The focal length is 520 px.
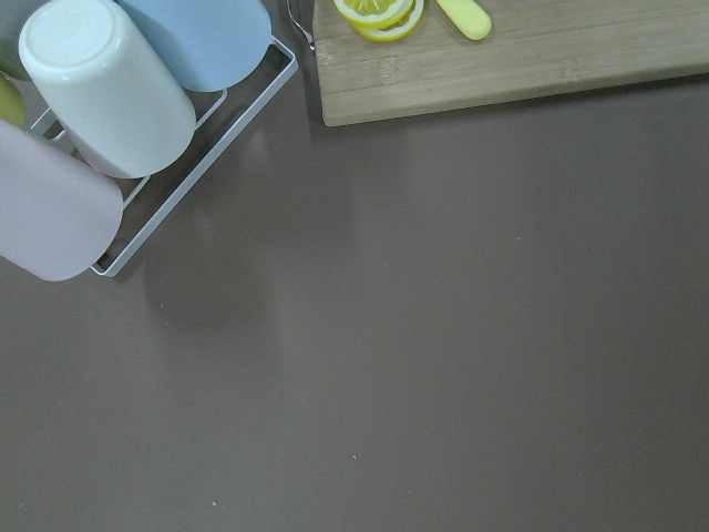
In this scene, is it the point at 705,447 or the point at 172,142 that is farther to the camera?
the point at 705,447

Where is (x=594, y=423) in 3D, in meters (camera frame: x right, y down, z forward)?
(0.170, 0.110, 0.366)

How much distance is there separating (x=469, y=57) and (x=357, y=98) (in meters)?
0.09

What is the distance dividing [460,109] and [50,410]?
0.39 m

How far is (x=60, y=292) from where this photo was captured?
407 mm

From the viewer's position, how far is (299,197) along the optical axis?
0.40 m

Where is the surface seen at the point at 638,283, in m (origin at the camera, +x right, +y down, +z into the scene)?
(0.206, 0.010, 0.374)

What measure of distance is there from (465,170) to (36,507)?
416mm

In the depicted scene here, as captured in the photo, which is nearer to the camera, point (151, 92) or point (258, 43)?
point (151, 92)

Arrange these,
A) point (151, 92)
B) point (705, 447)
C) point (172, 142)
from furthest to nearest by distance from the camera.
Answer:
1. point (705, 447)
2. point (172, 142)
3. point (151, 92)

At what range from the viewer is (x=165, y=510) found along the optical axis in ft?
1.25

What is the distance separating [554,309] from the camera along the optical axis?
376mm

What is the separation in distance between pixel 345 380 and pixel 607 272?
20.8 cm

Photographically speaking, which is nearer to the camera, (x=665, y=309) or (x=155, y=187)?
(x=665, y=309)

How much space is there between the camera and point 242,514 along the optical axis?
37.8cm

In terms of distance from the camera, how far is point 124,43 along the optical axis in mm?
259

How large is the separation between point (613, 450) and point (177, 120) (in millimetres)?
365

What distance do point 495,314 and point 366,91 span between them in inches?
7.59

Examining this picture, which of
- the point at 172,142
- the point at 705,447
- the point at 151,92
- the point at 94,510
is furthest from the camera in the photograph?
the point at 94,510

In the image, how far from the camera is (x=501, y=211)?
0.39 meters

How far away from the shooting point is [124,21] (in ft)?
0.85

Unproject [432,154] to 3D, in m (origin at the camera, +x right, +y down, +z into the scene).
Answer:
(0.059, -0.088, 0.396)

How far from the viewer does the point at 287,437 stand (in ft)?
1.25
